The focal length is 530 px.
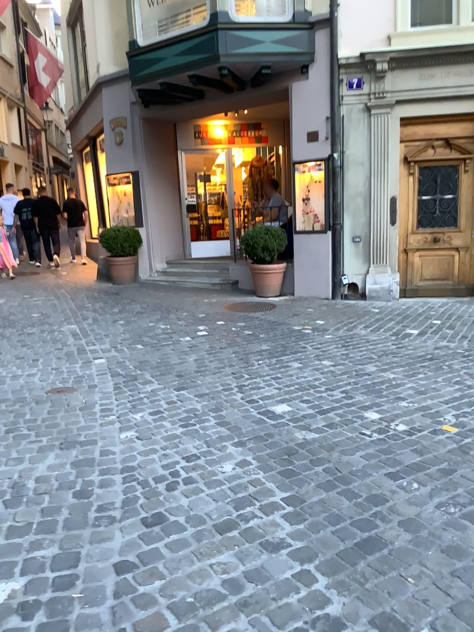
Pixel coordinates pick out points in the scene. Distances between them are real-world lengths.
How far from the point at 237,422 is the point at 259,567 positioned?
4.48ft

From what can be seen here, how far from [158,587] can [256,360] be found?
285cm

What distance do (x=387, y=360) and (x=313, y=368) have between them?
69 cm

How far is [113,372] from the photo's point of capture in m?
4.20

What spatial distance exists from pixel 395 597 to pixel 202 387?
2320 millimetres

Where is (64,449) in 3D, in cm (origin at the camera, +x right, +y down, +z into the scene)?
(-93, 76, 283)

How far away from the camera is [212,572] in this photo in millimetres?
1798

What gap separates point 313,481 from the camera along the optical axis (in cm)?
240

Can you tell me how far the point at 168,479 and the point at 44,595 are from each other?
0.81 m

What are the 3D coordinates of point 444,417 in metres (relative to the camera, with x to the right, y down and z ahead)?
(1.25, 0.65, 3.14)

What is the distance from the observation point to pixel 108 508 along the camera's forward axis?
2229 millimetres

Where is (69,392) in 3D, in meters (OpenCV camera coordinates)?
(-1.19, 0.60, 3.75)

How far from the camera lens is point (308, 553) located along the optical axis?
1883mm

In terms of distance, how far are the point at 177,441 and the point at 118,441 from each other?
330 millimetres

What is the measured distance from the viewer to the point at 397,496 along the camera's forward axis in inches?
88.4

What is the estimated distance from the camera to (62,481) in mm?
2480

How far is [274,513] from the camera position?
2141mm

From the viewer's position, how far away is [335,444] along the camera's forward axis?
2803 mm
